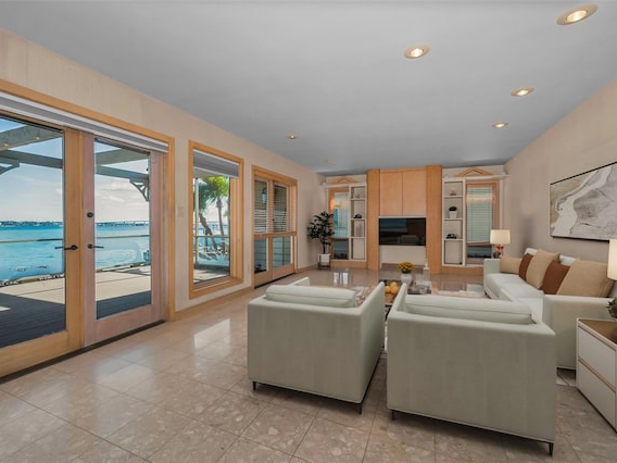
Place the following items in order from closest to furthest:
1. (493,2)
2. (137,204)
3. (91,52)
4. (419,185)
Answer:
(493,2)
(91,52)
(137,204)
(419,185)

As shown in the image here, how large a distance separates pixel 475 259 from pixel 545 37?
19.8 ft

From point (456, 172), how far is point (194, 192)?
630cm

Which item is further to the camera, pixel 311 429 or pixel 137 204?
pixel 137 204

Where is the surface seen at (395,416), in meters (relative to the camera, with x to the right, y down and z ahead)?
(0.54, 1.16, 1.90)

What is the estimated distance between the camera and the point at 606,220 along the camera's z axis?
3.24m

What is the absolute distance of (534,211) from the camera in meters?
5.22

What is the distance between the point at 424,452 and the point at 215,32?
305cm

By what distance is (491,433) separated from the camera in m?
1.78

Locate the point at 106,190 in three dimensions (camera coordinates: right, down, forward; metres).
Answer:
(-2.16, -0.44, 3.07)

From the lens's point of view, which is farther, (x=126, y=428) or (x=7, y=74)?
(x=7, y=74)

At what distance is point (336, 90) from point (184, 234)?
256cm

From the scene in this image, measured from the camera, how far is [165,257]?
358 centimetres

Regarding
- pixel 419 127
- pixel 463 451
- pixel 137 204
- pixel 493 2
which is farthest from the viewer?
pixel 419 127

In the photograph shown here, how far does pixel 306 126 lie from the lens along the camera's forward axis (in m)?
4.43

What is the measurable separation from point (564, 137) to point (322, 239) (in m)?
5.19

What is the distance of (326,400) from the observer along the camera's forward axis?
6.85ft

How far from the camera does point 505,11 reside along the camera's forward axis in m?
2.10

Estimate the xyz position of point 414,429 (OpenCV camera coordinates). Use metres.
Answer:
(0.62, 1.17, 1.79)

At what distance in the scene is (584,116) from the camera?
3661 mm

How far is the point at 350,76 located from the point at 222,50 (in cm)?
123

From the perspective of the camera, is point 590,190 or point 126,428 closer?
point 126,428

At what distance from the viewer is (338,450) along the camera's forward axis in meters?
1.62
